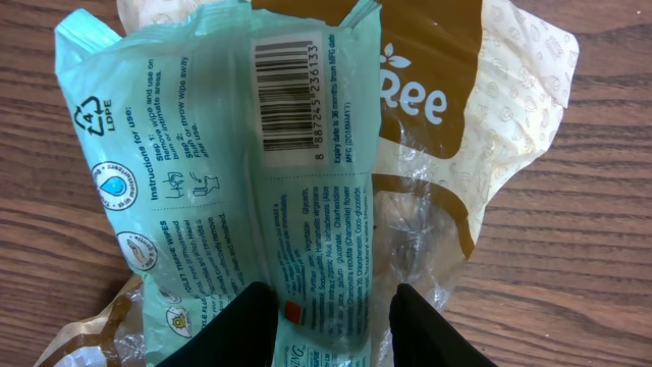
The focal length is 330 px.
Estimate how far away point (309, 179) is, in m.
0.078
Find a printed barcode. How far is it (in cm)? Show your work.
Pixel: (297, 69)
Edge pixels: (256, 101), (323, 98)
Apparent size = √((323 - 256)² + (101 - 98)²) = 67 px
Actual size ≈ 1.5 cm
Depth = focal length · actual size / apparent size = 330 · 1.5 / 67 = 7.4 cm
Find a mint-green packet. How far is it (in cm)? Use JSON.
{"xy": [222, 102], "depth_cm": 7.8}
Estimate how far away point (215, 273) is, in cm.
9.3
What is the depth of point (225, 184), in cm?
8.4
